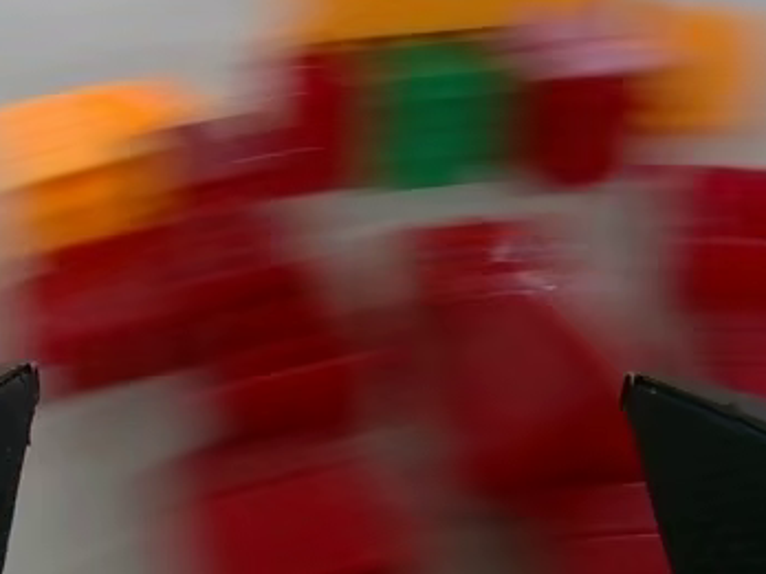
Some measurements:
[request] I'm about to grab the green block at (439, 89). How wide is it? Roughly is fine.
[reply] Close to 3 centimeters.
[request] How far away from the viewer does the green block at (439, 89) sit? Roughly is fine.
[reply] About 20 centimeters from the camera.
